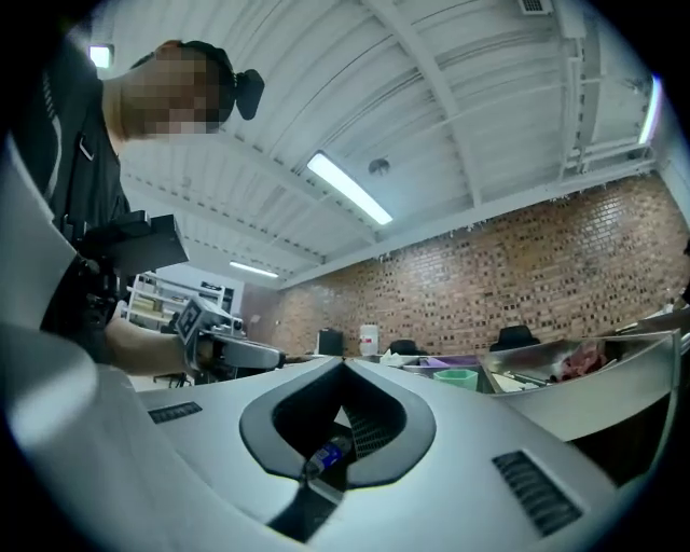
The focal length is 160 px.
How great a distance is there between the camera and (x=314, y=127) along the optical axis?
2.000 meters

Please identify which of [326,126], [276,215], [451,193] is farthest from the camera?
[276,215]

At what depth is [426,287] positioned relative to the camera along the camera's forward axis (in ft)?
10.758

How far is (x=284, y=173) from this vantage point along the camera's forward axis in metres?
2.665

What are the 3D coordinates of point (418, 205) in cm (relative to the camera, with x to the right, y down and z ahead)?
(205.9, -174.4, 351.1)

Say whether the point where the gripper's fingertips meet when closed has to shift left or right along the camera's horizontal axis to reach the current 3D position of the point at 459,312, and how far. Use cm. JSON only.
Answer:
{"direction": "right", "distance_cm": 241.3}

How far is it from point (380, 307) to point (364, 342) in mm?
995

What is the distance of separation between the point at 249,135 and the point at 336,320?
496.6 centimetres

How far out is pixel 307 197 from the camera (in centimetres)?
311.6

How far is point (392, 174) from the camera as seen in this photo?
9.248 ft

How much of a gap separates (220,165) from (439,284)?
520.2 centimetres

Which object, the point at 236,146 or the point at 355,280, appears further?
the point at 355,280

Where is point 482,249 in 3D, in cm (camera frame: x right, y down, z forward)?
(299.4, -55.1, 259.6)

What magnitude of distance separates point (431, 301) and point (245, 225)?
5.500 m

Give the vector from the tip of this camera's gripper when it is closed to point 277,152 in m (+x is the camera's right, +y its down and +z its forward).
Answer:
(-1.001, -2.268, 2.287)

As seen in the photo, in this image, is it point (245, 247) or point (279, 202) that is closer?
point (279, 202)

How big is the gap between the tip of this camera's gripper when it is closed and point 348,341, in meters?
4.620

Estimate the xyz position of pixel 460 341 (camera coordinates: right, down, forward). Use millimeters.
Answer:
(2353, 1200, 2458)

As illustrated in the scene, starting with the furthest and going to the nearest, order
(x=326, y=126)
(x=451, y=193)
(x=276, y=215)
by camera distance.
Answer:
(x=276, y=215) → (x=451, y=193) → (x=326, y=126)

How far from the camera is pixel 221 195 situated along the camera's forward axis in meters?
3.360

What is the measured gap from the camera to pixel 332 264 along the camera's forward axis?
589.1 centimetres

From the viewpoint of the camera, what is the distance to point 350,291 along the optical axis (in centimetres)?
489.4

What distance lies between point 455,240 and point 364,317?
2.895 meters

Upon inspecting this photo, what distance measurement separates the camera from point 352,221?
402.5cm

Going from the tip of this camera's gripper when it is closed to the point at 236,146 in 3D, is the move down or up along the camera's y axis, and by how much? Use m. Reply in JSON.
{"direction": "up", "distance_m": 2.211}

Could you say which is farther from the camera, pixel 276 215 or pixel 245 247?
pixel 245 247

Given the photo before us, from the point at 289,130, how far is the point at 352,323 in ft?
14.983
